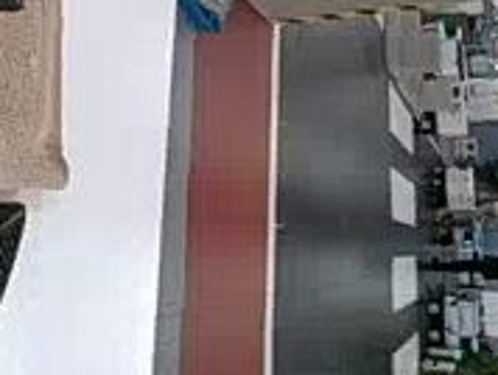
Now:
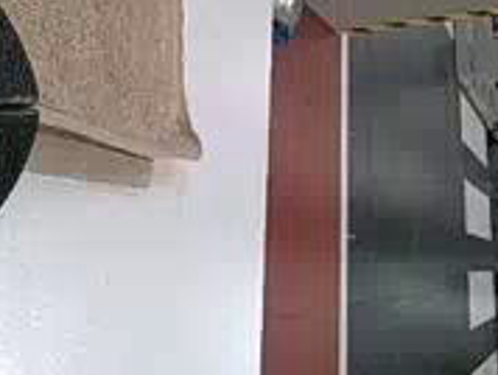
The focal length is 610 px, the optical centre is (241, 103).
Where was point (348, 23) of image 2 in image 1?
[280, 13]
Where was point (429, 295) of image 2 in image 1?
[355, 281]
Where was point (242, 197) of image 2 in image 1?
[133, 216]
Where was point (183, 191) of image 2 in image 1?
[59, 216]
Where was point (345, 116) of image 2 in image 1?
[275, 105]
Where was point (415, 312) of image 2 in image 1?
[340, 297]
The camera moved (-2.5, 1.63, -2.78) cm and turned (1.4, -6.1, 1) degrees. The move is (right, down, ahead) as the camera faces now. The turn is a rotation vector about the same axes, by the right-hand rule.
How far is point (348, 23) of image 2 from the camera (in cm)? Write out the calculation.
Same point in image 1: (280, 13)
Lens distortion: small
Without the rotation = (280, 13) rotated by (-1.4, 6.1, -1) degrees = (344, 26)
Parallax in x = 344 - 348 = -4 px, too small to triangulate
Depth by eye: about 286.2 cm
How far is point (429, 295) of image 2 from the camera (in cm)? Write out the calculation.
Same point in image 1: (355, 281)
Lens distortion: small
Without the rotation = (355, 281) rotated by (-1.4, 6.1, -1) degrees = (428, 300)
Parallax in y = 300 - 295 = 5 px, too small to triangulate
Depth by eye: about 449.1 cm
